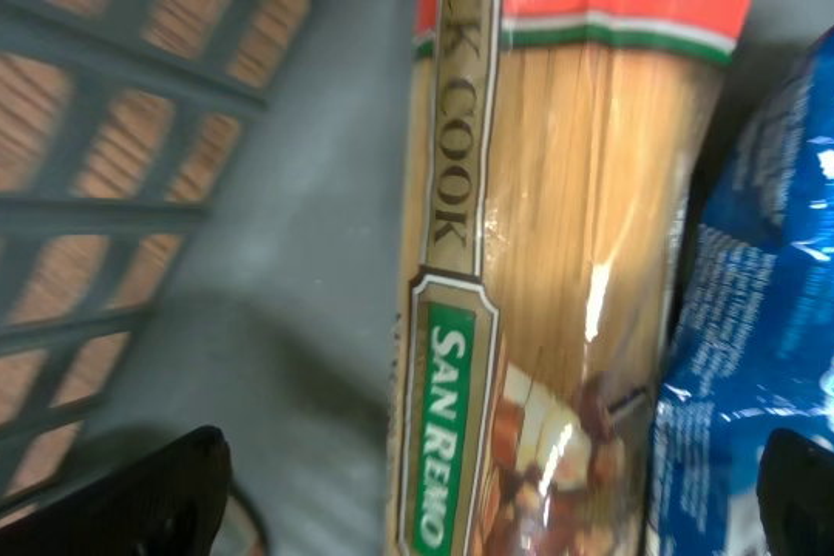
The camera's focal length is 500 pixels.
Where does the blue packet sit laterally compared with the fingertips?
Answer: Right by 2.5 inches.
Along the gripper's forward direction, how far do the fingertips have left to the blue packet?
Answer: About 0.6 inches.
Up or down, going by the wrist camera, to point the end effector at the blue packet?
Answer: Up.
